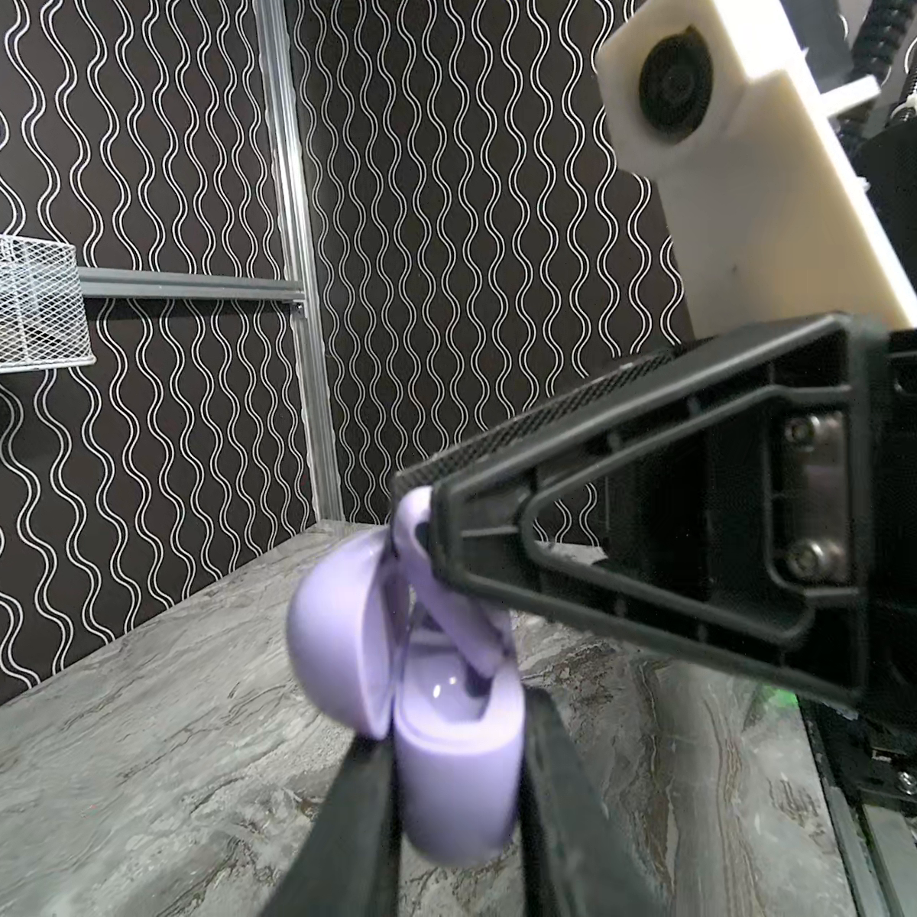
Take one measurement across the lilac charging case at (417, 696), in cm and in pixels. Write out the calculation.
Physical span ≈ 2.6 cm
Edges: (360, 732), (511, 638)
Apparent span = √((511 − 360)² + (732 − 638)²) = 178 px
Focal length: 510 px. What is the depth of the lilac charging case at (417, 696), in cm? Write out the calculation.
Distance from the camera = focal length × physical span / apparent span = 510 × 2.6 / 178 = 7.4 cm
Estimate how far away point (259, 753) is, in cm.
42.8
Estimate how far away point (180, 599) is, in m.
0.739
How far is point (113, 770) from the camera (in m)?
0.419
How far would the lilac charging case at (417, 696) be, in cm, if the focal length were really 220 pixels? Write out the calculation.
Distance from the camera = focal length × physical span / apparent span = 220 × 2.6 / 178 = 3.2 cm
